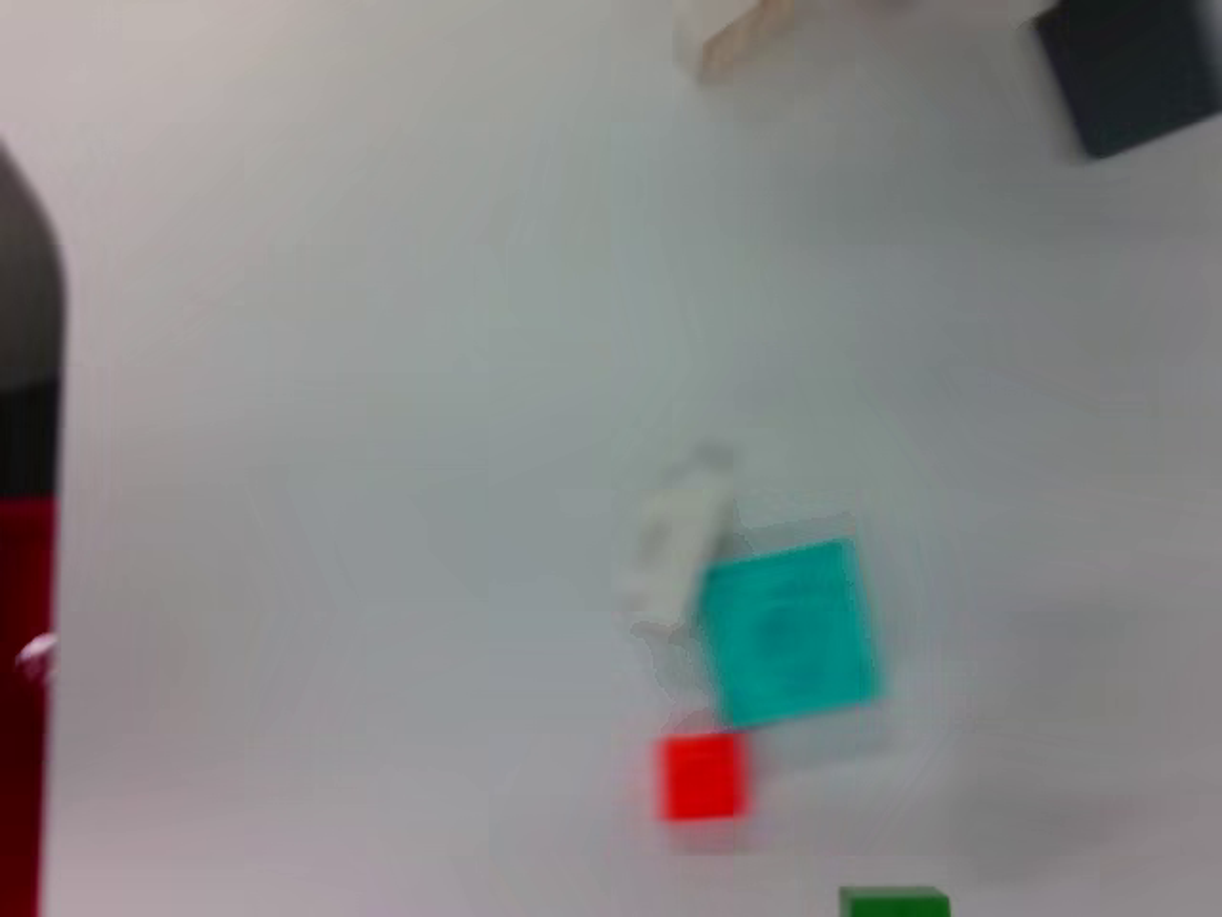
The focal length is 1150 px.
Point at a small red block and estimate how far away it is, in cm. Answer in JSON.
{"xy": [701, 780], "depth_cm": 22.8}
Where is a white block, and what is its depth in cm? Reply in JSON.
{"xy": [674, 543], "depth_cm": 23.3}
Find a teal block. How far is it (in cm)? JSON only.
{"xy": [785, 631], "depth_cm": 23.2}
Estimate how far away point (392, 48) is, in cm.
26.3
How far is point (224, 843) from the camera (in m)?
0.228
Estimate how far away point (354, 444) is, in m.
0.245
